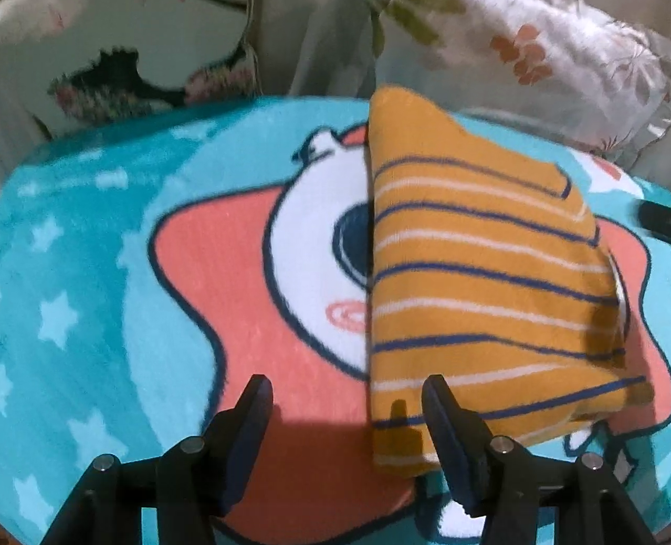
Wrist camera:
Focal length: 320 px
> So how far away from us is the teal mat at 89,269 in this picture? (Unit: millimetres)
219
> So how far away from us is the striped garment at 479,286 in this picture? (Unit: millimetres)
166
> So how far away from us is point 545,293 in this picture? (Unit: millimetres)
169
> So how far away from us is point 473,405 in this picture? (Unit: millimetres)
138
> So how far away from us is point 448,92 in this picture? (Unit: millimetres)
317
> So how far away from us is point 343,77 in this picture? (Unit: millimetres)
368
